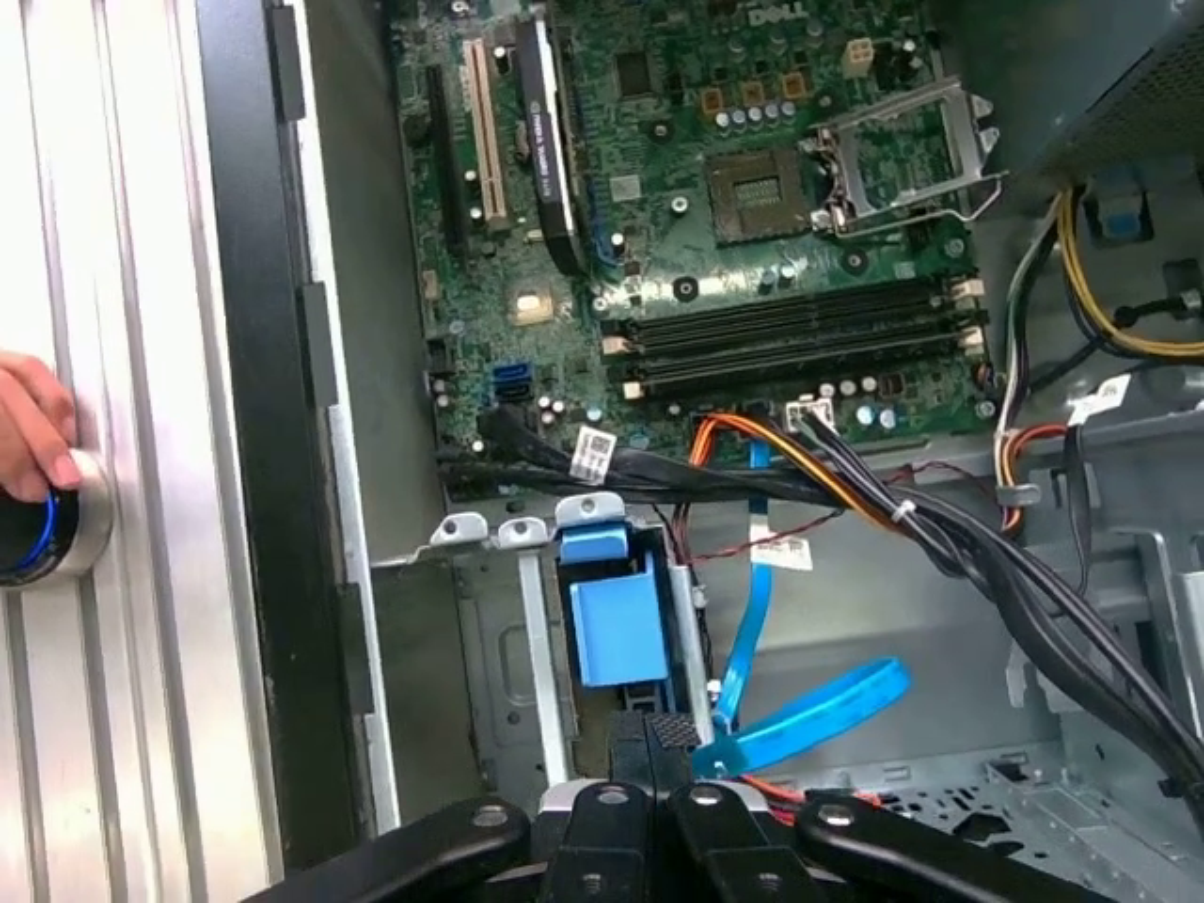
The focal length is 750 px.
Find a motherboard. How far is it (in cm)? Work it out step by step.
Pixel: (691, 207)
Endpoints: (414, 231), (967, 220)
Size in pixels = √((967 - 414)² + (231 - 220)²) = 553 px
Physical size ≈ 24.7 cm
Depth = focal length × physical size / size in pixels = 750 × 24.7 / 553 = 33.5 cm
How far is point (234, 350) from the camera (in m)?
0.182
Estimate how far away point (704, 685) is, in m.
0.197
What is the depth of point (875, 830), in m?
0.102
